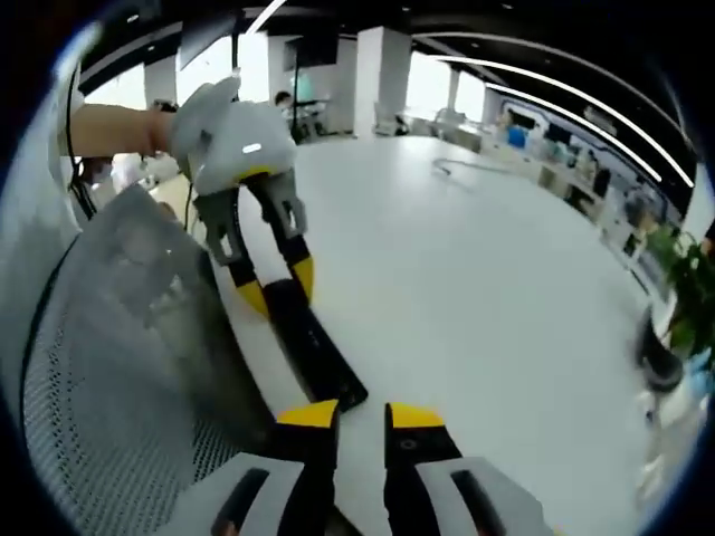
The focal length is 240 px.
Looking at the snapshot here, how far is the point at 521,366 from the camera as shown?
7.91 inches

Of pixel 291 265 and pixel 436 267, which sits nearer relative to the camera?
pixel 291 265

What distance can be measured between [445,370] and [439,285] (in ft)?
0.368

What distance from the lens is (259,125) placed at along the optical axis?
106mm

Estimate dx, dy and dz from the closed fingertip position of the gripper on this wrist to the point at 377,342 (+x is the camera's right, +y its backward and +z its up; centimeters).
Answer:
(0.6, -9.4, 0.1)

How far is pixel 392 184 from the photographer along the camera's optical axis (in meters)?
0.487

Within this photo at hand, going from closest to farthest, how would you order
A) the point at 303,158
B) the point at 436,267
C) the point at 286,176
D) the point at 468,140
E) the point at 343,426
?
the point at 343,426 < the point at 286,176 < the point at 436,267 < the point at 303,158 < the point at 468,140

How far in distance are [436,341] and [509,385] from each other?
0.095m

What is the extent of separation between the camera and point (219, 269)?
10.92 inches

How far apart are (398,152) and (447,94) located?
4514 millimetres

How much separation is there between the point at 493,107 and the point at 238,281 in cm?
531.2

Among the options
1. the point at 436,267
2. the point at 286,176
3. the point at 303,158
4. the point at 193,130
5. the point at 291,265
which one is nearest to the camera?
the point at 193,130

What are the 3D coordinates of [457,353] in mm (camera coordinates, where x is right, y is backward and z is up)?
(98, -215, -67)

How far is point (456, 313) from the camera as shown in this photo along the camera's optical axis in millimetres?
250

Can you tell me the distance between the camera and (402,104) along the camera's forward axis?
9.230ft

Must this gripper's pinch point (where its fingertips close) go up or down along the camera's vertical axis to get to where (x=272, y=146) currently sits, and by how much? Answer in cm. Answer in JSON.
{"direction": "up", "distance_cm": 13.5}

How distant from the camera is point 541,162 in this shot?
1577mm

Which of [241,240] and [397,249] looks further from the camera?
[397,249]

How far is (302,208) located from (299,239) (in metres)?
0.030

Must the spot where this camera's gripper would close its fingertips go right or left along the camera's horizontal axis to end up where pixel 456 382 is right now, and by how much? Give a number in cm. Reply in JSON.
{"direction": "right", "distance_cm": 7.9}

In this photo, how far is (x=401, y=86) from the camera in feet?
8.514

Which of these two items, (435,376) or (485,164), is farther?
(485,164)

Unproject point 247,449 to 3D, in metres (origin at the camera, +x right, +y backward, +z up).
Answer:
(-0.089, -0.140, -0.130)

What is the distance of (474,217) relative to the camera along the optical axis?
0.415 metres

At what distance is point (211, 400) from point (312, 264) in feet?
0.525

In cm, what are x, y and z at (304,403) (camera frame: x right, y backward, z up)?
(-4.5, -17.5, -9.7)

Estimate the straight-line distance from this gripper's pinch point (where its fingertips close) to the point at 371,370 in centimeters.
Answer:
7.6
